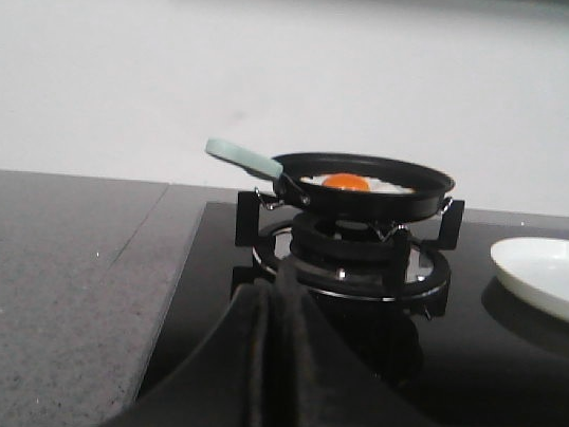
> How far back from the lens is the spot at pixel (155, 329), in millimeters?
342
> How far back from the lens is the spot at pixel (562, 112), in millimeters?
739
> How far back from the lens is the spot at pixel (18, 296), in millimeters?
371
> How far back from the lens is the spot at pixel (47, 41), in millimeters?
666
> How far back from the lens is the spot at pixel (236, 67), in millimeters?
692
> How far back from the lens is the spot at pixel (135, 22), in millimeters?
666
